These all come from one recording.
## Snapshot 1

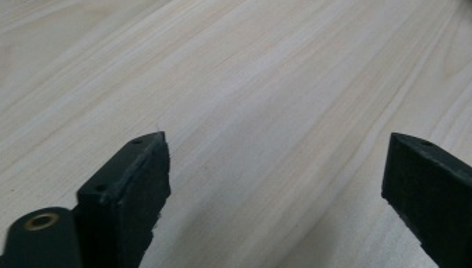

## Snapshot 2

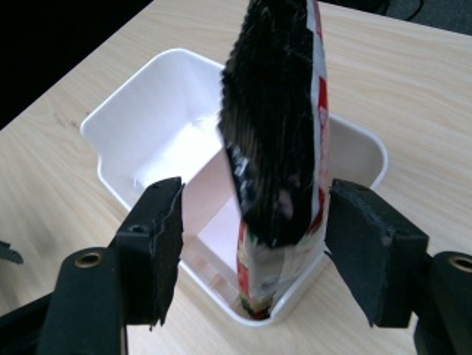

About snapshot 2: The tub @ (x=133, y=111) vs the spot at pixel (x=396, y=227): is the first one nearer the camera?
Nope.
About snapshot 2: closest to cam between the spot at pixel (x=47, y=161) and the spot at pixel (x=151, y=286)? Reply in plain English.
Going with the spot at pixel (x=151, y=286).
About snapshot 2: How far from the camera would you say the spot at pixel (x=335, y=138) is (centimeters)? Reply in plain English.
Around 23.2 cm.
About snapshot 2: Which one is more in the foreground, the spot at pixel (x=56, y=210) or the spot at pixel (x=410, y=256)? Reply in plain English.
Closer: the spot at pixel (x=410, y=256)
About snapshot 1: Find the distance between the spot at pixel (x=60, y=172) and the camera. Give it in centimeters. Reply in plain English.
I'd say 13.2 cm.
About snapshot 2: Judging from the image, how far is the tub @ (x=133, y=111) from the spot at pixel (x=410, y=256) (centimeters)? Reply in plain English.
Around 29.2 cm, point to point.
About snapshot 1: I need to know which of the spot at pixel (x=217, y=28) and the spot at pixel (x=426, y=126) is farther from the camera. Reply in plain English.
The spot at pixel (x=217, y=28), I'd say.
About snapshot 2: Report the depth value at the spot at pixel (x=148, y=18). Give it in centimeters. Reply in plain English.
The spot at pixel (x=148, y=18) sits about 52.6 cm away.
